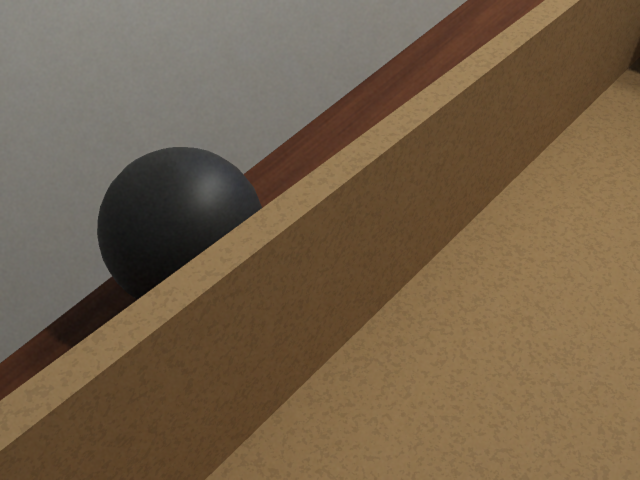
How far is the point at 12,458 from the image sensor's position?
14.7 cm

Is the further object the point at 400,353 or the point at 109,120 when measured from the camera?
the point at 109,120

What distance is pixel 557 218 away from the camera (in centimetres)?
30.1

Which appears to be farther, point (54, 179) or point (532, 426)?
point (54, 179)

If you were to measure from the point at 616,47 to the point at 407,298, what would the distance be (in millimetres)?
176

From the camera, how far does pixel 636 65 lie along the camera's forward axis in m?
0.388

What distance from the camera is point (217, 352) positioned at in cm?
19.1

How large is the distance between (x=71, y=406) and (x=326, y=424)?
0.316 feet

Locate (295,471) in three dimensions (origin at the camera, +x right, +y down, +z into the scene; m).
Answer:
(-0.007, 0.068, 0.220)

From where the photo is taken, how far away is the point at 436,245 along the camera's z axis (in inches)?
11.08

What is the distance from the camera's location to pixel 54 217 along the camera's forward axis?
65.5 centimetres

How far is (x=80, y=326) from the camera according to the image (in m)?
0.264

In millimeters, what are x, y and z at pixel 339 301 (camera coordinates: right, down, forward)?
(6, 19, 235)

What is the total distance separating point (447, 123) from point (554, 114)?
0.344 ft

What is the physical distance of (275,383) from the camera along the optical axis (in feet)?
0.741

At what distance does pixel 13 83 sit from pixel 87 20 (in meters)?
0.080

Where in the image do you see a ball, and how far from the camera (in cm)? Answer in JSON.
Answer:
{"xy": [169, 213], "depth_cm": 23.0}

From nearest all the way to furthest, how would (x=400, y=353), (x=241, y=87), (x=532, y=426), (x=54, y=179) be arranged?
(x=532, y=426) → (x=400, y=353) → (x=54, y=179) → (x=241, y=87)
